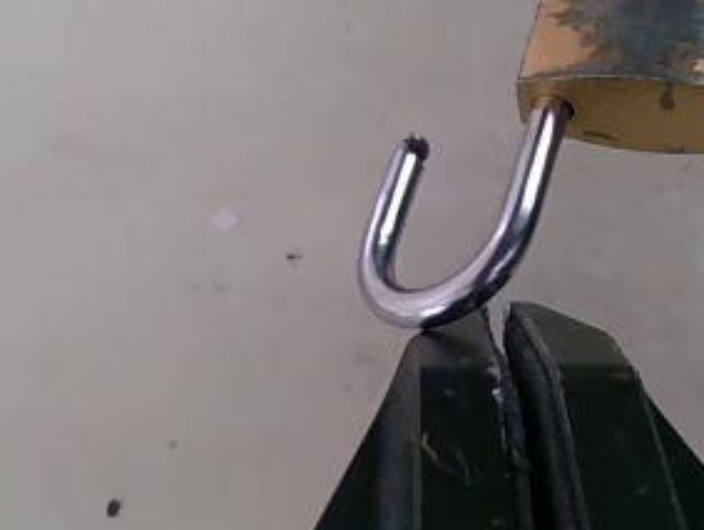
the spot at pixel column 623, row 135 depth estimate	4.0 inches
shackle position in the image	column 531, row 197
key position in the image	not in this picture
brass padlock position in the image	column 667, row 41
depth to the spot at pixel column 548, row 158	3.9 inches
